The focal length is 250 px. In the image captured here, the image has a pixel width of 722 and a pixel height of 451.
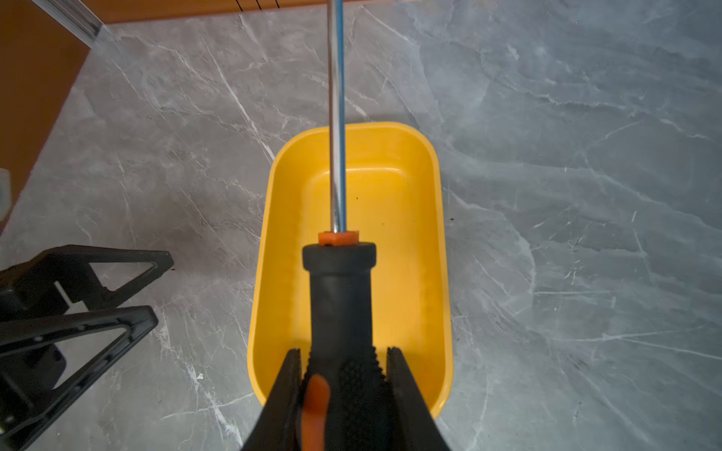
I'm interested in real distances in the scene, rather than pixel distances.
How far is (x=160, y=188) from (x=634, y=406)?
563mm

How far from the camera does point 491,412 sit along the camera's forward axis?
22.5cm

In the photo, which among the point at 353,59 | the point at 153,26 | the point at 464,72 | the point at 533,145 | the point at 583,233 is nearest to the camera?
the point at 583,233

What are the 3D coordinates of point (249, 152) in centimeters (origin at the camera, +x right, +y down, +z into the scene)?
(-14.5, -8.6, 35.1)

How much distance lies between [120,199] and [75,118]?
7.99 inches

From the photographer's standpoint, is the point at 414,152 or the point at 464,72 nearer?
the point at 414,152

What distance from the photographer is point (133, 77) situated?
0.435m

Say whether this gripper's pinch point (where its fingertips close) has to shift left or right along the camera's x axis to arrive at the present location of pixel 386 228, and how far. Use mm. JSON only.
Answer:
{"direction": "right", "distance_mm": 37}

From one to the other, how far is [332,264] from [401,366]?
0.037 m

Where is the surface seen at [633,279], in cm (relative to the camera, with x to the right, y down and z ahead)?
(25.9, 5.2, 23.5)

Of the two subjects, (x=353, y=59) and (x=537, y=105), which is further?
(x=353, y=59)

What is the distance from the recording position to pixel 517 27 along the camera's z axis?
32.9 cm

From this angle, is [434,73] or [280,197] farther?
[434,73]

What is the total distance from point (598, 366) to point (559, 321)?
0.041 metres

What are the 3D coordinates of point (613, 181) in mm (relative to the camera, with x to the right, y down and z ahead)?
(268, -36, 260)

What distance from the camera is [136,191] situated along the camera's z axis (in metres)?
0.367

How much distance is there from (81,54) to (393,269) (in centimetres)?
75.0

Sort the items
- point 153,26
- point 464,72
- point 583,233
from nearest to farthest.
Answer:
point 583,233 → point 464,72 → point 153,26

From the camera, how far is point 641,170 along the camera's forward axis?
0.850 feet

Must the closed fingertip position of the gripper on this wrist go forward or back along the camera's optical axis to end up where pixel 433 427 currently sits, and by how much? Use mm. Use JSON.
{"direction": "back", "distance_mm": 35}

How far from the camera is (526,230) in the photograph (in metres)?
0.261

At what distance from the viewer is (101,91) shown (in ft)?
1.443

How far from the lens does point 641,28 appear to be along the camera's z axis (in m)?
0.300

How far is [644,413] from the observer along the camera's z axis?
20.8 centimetres

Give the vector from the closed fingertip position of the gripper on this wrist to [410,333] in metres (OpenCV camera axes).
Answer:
(0.057, 0.057, 0.159)

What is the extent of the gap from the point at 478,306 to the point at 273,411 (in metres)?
0.236

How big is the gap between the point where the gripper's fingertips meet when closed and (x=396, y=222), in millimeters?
203
